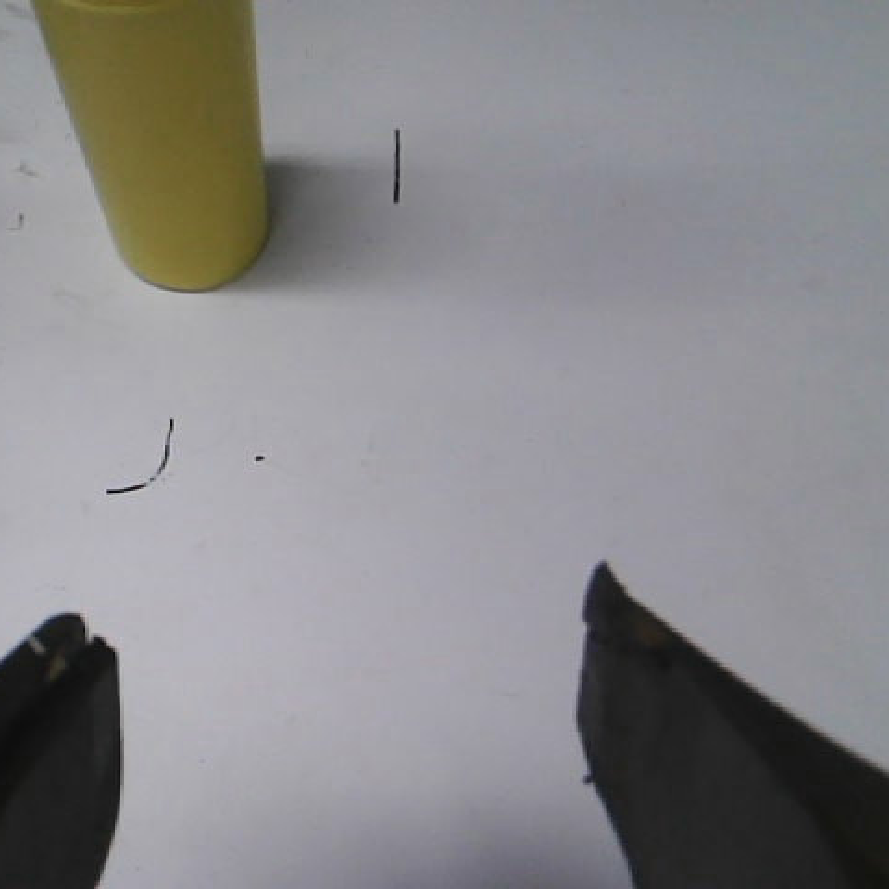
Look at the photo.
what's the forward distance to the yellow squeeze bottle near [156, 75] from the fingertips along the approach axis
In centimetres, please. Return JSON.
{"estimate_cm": 18.0}
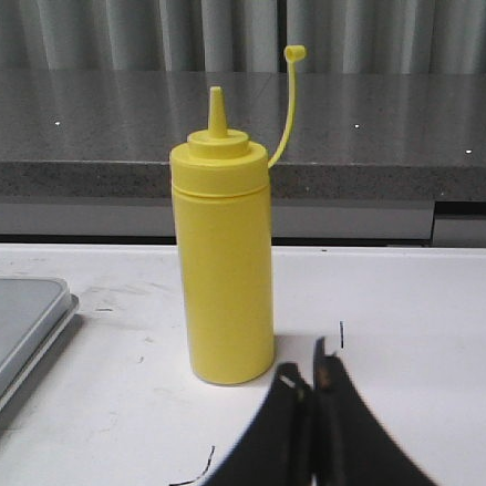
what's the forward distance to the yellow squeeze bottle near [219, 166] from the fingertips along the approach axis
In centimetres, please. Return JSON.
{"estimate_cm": 22.0}
